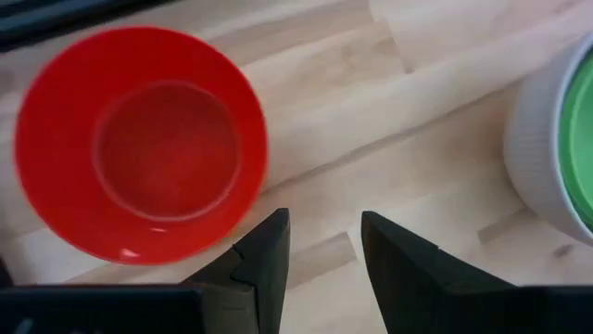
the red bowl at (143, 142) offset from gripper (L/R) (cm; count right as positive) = -11
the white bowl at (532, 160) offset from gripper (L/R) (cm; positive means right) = +13
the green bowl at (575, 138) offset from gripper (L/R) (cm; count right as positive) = +15
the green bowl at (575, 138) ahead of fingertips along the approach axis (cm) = 7
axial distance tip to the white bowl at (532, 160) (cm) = 7
